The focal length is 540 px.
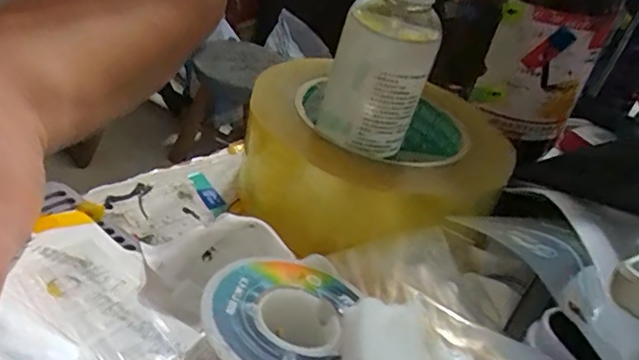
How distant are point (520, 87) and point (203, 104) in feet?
4.351

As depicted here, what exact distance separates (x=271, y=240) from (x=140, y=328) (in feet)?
0.165

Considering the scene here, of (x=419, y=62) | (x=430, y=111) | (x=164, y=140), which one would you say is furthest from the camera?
(x=164, y=140)

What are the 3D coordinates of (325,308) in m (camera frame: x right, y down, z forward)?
(0.002, 0.038, 0.159)

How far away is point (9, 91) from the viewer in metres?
0.209

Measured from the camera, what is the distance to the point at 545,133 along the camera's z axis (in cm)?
30.0

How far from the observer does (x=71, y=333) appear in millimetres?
162

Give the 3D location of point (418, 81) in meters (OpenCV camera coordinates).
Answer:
(0.039, -0.038, 0.210)

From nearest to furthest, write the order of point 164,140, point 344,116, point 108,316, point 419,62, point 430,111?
1. point 108,316
2. point 419,62
3. point 344,116
4. point 430,111
5. point 164,140

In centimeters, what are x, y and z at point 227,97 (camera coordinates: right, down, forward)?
(-25.1, -22.4, 147.7)

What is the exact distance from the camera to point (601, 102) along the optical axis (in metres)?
0.342

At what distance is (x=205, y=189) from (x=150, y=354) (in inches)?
3.96

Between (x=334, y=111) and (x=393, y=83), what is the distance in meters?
0.039

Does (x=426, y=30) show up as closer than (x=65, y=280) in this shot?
No

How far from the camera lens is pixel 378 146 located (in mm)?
226

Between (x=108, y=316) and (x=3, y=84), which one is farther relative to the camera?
(x=3, y=84)

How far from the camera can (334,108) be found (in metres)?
0.239

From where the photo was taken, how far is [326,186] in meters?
0.209

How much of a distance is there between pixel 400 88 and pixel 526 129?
126 millimetres

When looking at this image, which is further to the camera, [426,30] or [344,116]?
[344,116]

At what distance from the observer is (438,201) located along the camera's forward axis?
20.7 centimetres

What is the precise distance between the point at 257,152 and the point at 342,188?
0.049 metres

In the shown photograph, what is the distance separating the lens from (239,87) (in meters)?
1.457
